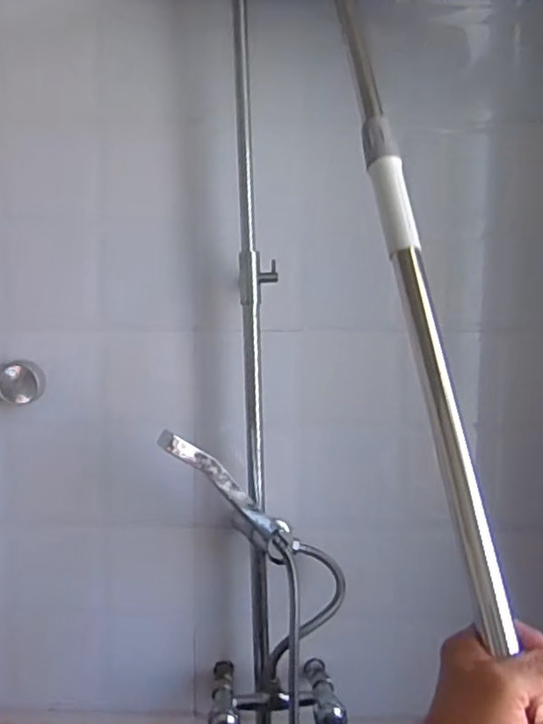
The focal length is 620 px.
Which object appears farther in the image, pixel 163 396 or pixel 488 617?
pixel 163 396

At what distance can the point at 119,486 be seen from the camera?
0.93 metres

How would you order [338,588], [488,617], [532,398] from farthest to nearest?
[532,398] → [338,588] → [488,617]

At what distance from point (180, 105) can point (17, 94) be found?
0.794 feet

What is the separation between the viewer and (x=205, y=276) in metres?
0.91

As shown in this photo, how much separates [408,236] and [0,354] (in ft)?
2.06

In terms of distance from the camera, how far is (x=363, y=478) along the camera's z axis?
0.94 m

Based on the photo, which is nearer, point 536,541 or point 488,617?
point 488,617

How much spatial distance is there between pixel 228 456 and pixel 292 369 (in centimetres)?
17.1

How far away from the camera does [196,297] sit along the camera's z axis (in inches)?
36.24

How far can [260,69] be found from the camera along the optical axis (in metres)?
0.86

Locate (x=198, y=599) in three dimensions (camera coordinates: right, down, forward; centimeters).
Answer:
(-11.4, 36.4, 92.9)

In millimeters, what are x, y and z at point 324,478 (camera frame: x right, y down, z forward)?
(78, 179, 956)

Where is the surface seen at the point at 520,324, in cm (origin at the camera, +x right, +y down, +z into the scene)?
(39.1, -5.9, 103.3)

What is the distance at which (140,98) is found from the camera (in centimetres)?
91.6

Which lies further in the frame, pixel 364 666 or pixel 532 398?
pixel 532 398

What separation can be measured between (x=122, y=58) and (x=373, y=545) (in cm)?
81.0

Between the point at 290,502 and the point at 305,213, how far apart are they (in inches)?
17.34

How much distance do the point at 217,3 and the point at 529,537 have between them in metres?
0.94

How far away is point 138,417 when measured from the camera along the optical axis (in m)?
0.93

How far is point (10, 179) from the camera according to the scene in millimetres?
896

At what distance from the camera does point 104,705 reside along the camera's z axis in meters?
0.93

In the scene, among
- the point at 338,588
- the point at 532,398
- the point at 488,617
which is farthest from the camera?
the point at 532,398
